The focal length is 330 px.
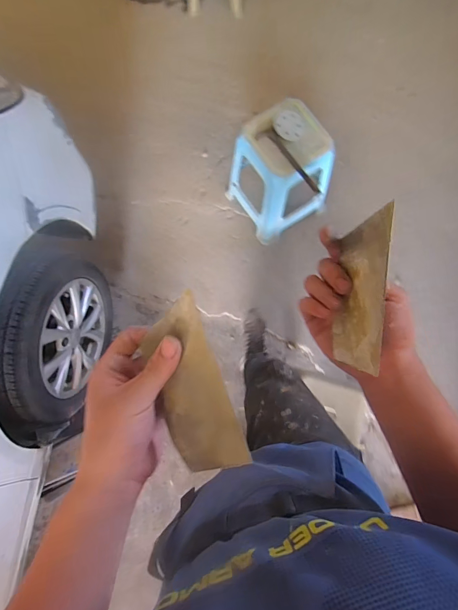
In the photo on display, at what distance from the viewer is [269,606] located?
0.764ft

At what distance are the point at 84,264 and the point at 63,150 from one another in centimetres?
39.5

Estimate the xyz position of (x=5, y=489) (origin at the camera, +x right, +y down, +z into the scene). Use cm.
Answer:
(-56.1, 46.4, 83.8)

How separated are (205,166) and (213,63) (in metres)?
0.701

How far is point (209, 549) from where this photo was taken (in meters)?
0.335

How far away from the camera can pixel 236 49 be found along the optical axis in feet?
6.498

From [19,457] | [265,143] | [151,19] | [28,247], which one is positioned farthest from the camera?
[151,19]

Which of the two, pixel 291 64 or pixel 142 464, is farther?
pixel 291 64

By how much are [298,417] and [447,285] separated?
1552 mm

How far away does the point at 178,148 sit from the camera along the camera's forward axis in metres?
1.860

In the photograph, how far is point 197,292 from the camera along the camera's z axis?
162.6 centimetres

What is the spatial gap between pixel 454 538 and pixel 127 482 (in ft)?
0.848

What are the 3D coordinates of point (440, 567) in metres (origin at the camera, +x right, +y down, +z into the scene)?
(0.144, 0.179, 0.228)

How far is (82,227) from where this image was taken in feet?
3.900

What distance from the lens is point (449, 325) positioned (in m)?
1.852

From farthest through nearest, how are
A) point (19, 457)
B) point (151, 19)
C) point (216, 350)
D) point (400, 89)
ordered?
point (151, 19), point (400, 89), point (216, 350), point (19, 457)

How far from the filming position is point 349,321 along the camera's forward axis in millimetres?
323

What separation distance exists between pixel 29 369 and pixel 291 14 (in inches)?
90.88

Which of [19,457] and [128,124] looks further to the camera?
[128,124]

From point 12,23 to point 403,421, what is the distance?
2.778m

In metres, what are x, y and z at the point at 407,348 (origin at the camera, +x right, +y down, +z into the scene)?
(0.175, 0.042, 0.326)

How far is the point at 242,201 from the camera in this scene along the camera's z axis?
1.604m
